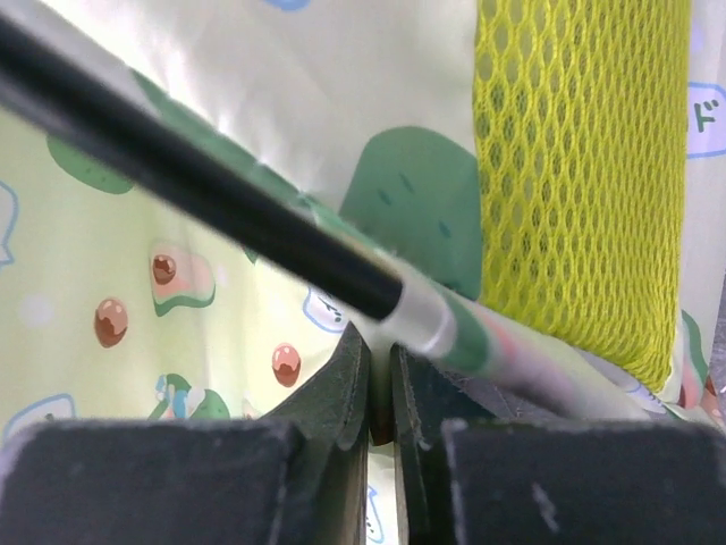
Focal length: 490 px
Can you tell how far point 570,143 is from the camera (inches)?
5.3 inches
How far does point 581,236 sit from point 570,143 (inches)?
1.0 inches
How long would a straight line from point 718,254 to point 537,236 be (inches)?
3.0 inches
What depth does the camera see point 718,254 at (inches)?
6.3 inches
Report the point-to-point distance between point 707,61 and point 503,203. I need it in inches.
3.6 inches
I want to know how far point 537,236 is from the camera. I need it in inches.
5.3 inches
What is the distance between the camera and point 499,117 (inches)?
5.2 inches
